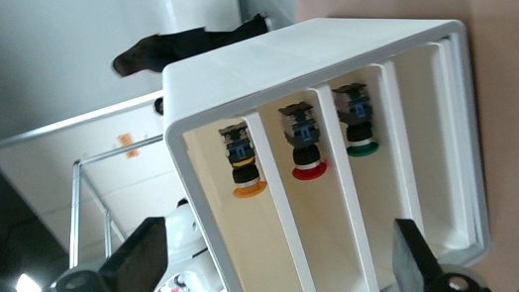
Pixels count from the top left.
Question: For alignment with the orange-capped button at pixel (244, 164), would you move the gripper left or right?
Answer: left

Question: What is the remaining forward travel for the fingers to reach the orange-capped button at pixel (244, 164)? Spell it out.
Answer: twenty-four centimetres

